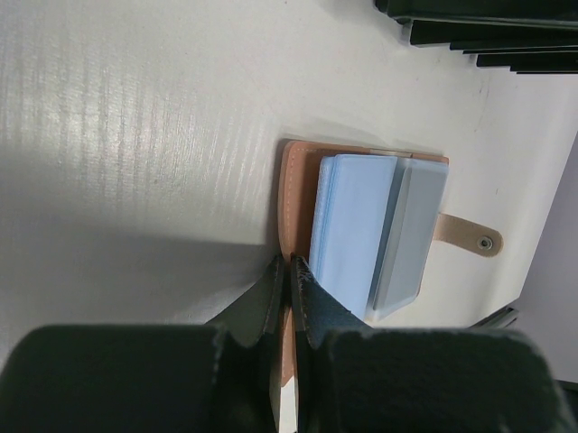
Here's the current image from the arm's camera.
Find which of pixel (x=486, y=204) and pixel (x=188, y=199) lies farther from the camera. Pixel (x=486, y=204).
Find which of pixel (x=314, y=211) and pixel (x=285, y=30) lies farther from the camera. Pixel (x=314, y=211).
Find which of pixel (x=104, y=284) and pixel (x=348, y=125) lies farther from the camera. Pixel (x=348, y=125).
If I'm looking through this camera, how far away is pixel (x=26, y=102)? ~7.8 centimeters.
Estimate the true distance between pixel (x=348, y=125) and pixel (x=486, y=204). ~24.8 centimeters.
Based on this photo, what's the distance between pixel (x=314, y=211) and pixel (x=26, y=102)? ~10.1 centimeters.
